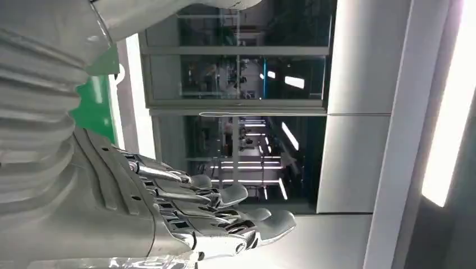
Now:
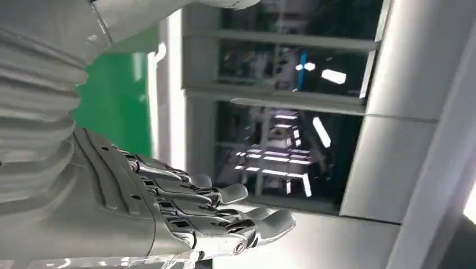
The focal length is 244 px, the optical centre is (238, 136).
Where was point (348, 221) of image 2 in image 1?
[324, 217]
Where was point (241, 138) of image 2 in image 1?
[213, 150]
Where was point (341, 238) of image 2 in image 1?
[321, 235]
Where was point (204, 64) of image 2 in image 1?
[167, 81]
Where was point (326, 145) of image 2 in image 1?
[296, 148]
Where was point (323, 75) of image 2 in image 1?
[285, 82]
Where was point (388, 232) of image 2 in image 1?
[362, 222]
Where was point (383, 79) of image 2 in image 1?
[338, 80]
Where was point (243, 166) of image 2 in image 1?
[218, 178]
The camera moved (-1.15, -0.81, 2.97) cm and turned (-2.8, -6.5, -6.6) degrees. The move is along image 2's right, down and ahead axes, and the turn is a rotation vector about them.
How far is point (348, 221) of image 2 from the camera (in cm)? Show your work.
In image 1: (324, 217)
Lens distortion: small
With the camera's turn undone = (324, 217) rotated by (2.8, 6.5, 6.6) degrees = (345, 219)
Disparity in x = 345 − 348 = -3 px, too small to triangulate
Depth by eye ≈ 257.6 cm
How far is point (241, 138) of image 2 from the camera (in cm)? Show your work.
In image 1: (213, 150)
Lens distortion: small
With the camera's turn undone = (213, 150) rotated by (2.8, 6.5, 6.6) degrees = (240, 137)
Disparity in x = 240 − 241 = -1 px, too small to triangulate
Depth by eye ≈ 289.5 cm
